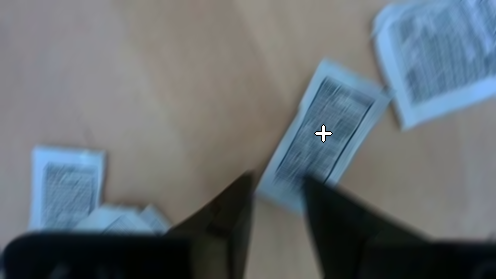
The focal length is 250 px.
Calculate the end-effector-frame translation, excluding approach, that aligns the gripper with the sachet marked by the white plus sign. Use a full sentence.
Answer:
The planar move that aligns the end effector with the sachet marked by the white plus sign is 0.8 inches right and 0.9 inches up.
